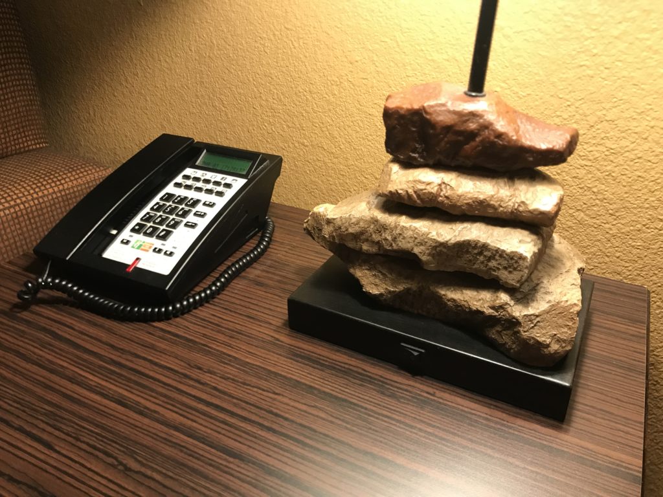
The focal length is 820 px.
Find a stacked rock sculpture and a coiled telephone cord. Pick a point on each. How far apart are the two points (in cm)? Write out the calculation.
Stacked rock sculpture: pixel (465, 221), depth ≈ 66.4 cm
Coiled telephone cord: pixel (148, 311), depth ≈ 77.6 cm
Offset in the image plane ≈ 29.4 cm
Depth offset = 77.6 − 66.4 = 11.2 cm
Distance = √(offset in the image plane² + depth offset²) = √(29.4² + 11.2²) = 31.5 cm
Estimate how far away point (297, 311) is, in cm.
74.5
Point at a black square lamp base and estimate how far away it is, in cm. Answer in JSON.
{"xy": [428, 343], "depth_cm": 68.4}
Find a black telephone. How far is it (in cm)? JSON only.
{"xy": [162, 230], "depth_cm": 81.0}
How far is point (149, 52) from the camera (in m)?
1.042
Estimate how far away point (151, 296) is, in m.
0.779
